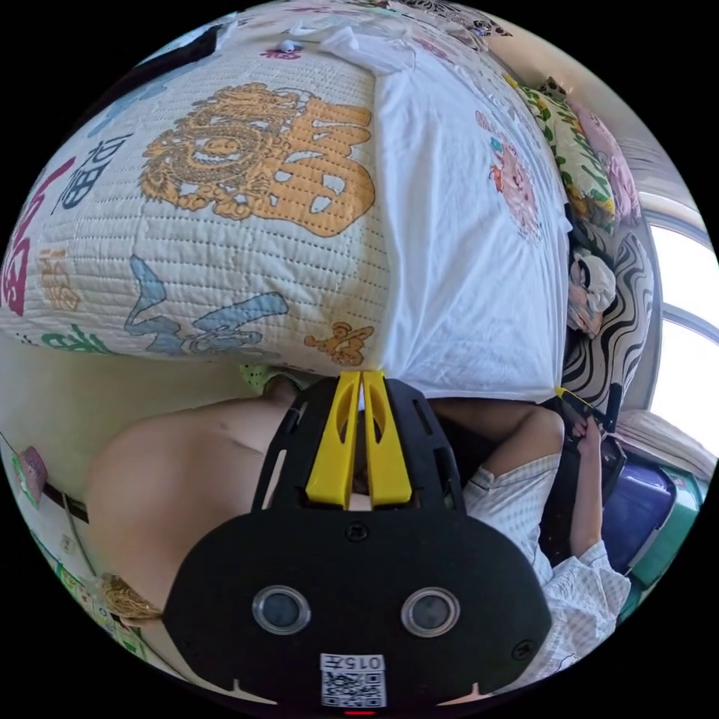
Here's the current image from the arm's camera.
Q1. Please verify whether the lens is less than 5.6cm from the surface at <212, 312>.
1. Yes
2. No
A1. 2.

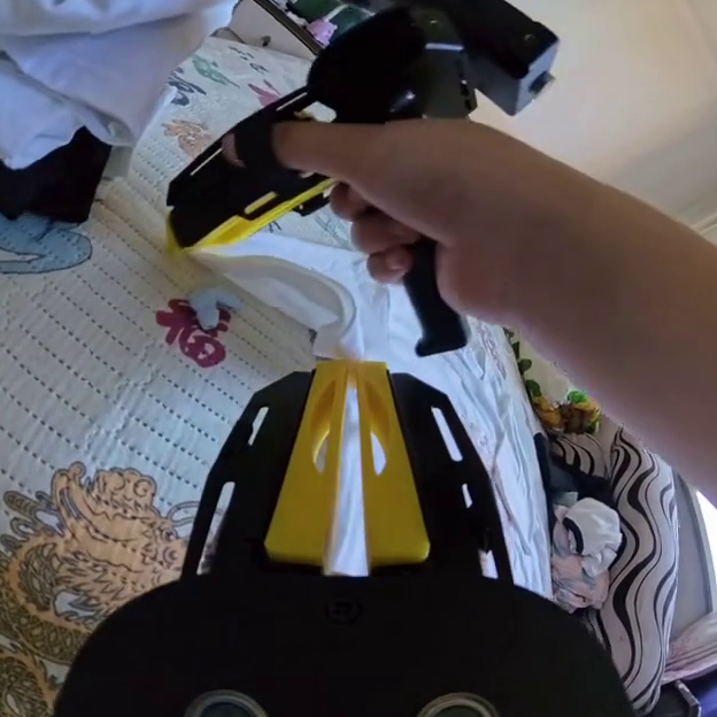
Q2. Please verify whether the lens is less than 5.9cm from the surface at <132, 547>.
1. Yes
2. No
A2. 2.

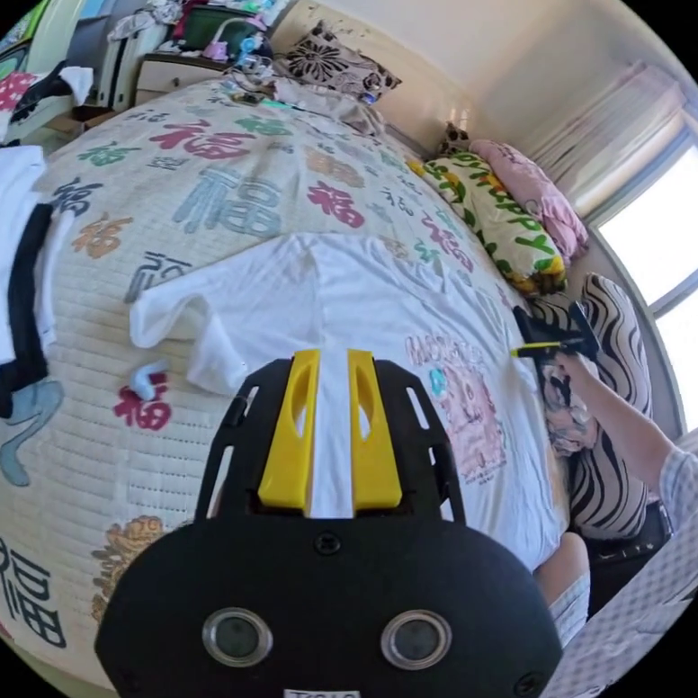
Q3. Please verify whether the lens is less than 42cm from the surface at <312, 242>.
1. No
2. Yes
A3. 2.

